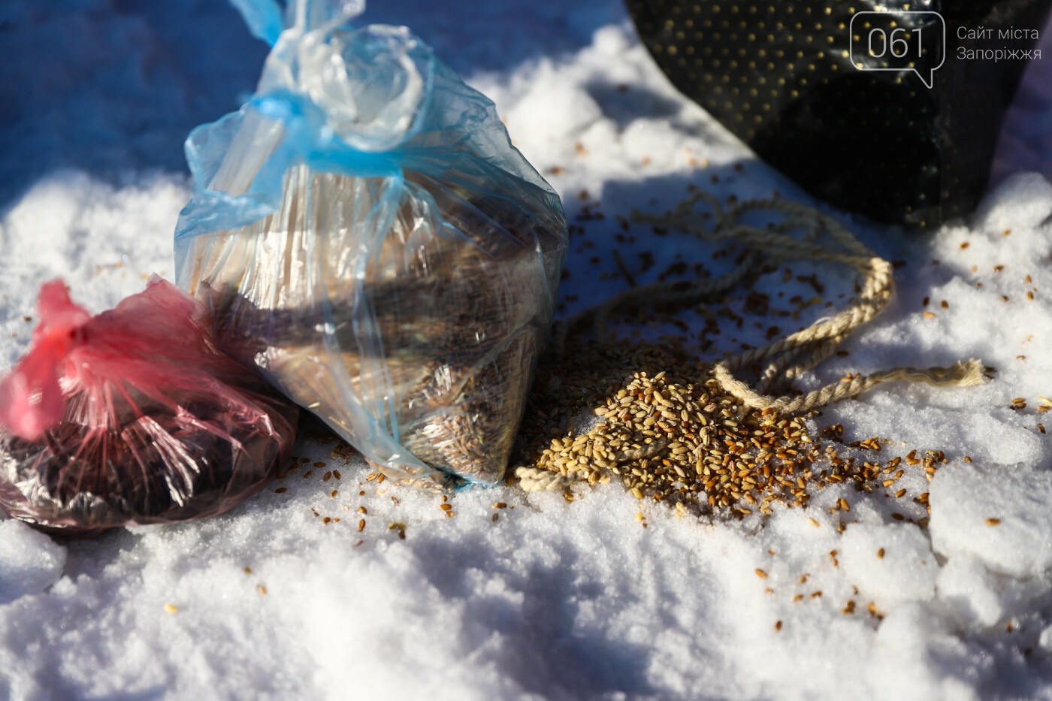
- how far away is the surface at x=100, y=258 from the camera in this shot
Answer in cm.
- 40.0 centimeters
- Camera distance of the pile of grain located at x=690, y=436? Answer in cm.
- 32.8 centimeters
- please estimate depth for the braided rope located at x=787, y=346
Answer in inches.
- 14.2 inches
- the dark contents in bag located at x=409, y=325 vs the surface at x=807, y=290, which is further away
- the surface at x=807, y=290
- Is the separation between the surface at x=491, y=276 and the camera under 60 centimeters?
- yes
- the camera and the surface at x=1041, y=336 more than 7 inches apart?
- yes
